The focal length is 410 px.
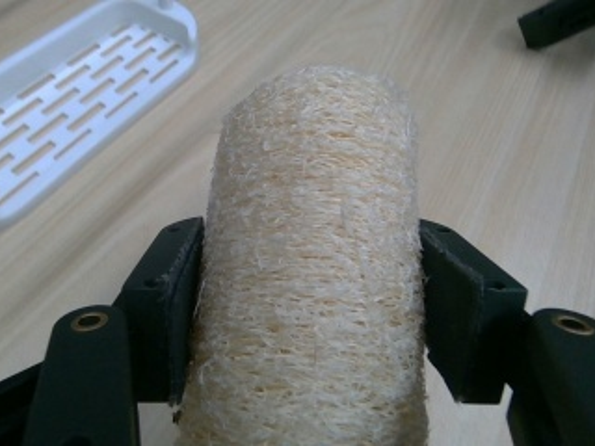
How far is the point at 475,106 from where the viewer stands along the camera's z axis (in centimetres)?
22.6

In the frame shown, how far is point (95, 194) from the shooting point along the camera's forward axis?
0.171 m

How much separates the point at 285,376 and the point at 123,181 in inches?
5.80

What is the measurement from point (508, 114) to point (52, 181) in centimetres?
23.1

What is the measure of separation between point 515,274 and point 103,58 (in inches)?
9.01

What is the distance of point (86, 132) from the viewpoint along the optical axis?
185 millimetres

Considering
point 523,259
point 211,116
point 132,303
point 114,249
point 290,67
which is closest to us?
point 132,303

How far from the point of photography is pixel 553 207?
19.6 cm

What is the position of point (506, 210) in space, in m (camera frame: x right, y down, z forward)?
(0.095, -0.006, 0.191)

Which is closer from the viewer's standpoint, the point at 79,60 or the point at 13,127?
the point at 13,127

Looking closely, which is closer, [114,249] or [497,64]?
[114,249]

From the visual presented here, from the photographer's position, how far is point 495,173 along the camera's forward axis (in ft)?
0.664

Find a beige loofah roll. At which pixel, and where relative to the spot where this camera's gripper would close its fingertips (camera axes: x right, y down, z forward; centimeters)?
[311, 244], offset (0.1, -0.4, -5.1)

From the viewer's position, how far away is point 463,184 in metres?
0.197

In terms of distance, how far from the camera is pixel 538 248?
18.3cm

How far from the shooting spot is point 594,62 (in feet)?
0.842

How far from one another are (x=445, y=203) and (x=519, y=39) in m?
0.146

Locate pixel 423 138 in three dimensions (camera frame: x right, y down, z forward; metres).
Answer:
(0.063, -0.043, 0.209)
